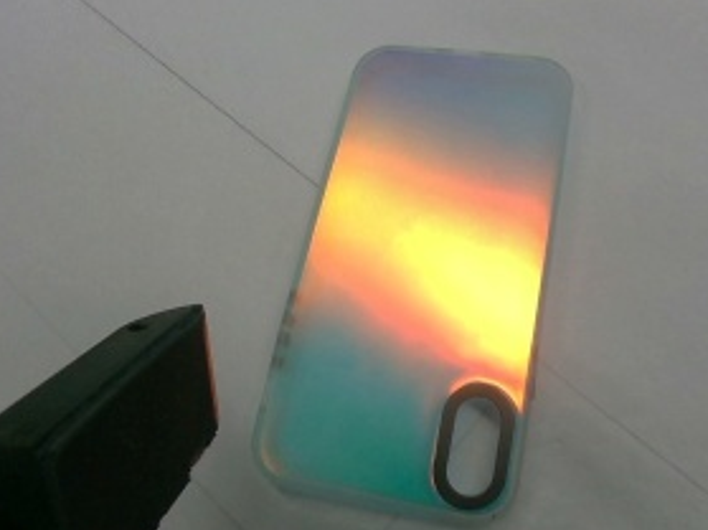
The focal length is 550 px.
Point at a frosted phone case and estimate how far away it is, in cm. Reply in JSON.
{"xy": [404, 341], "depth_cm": 16.8}
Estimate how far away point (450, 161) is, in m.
0.18
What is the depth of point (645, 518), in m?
0.15
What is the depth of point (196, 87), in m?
0.20
